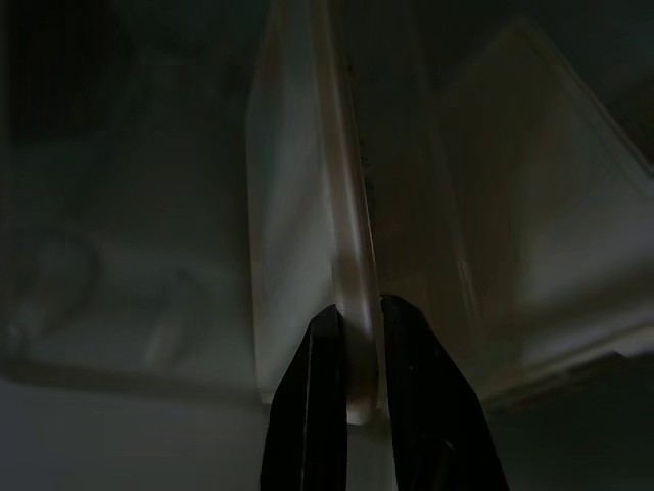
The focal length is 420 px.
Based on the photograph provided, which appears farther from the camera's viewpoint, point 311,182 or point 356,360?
point 311,182

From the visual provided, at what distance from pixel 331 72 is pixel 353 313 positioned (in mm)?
78

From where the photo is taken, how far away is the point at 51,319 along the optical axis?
0.221 metres

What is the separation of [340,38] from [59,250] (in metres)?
0.206

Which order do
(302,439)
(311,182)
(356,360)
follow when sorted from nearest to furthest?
(302,439)
(356,360)
(311,182)

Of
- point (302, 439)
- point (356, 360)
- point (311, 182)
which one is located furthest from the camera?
point (311, 182)

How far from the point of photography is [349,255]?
0.108m

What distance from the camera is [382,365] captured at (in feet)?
0.311

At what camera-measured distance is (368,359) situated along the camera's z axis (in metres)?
0.095

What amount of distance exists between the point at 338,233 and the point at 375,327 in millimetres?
27

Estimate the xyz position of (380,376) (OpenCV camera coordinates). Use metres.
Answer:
(0.012, 0.032, 0.094)

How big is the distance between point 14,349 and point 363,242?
203mm

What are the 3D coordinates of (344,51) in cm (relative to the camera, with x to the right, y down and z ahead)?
(0.6, -6.3, 13.7)

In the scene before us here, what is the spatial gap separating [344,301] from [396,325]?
17 millimetres

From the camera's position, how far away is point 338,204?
0.114 meters

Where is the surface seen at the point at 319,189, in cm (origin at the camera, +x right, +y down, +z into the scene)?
(-0.2, -1.5, 12.7)

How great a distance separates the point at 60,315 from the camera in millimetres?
224

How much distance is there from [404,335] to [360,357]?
15mm

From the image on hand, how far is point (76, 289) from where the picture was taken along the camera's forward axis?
23.4cm

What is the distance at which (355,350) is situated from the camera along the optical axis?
3.79 inches

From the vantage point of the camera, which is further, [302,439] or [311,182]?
[311,182]

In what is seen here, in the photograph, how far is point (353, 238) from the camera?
0.358ft
